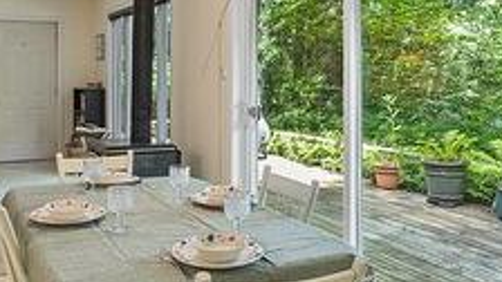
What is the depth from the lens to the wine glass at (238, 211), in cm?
203.9
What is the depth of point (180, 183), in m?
2.606
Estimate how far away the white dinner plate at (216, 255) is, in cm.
173.8
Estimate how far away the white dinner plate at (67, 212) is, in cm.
212.9
